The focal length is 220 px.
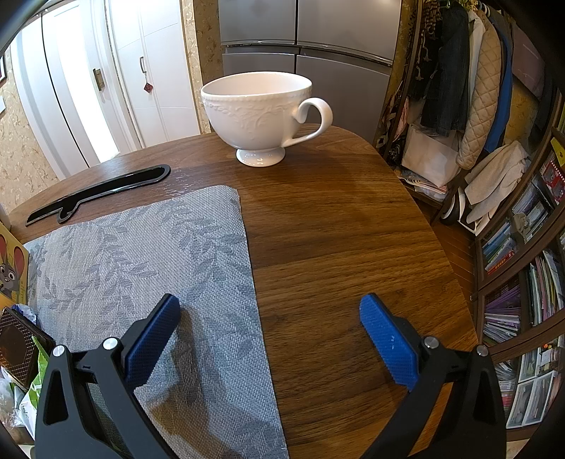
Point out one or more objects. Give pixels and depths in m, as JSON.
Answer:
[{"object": "teacup", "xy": [258, 113], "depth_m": 0.121}, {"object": "shoehorn", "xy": [99, 192], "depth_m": 0.168}]

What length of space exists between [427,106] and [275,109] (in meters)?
1.058

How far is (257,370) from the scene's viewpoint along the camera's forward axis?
9.2cm

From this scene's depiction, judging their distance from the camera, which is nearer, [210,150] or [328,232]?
[328,232]

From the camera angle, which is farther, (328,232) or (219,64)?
(219,64)

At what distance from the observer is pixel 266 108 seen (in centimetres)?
11.8

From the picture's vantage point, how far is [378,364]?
0.091 meters

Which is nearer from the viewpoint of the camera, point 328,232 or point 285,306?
point 285,306

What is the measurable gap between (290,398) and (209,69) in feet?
3.958

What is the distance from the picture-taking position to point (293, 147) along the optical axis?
203 millimetres

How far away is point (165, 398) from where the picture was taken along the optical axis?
0.079 m

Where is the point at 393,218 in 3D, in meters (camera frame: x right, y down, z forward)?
(0.094, -0.017, 0.151)

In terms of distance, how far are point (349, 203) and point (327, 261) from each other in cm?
5.6

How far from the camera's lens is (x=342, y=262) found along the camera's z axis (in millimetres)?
128

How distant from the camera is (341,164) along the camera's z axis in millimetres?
189

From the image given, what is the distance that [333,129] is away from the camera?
0.767ft

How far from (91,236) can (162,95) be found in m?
1.338

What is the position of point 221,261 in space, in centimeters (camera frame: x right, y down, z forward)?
(-3.1, 1.3, 12.6)
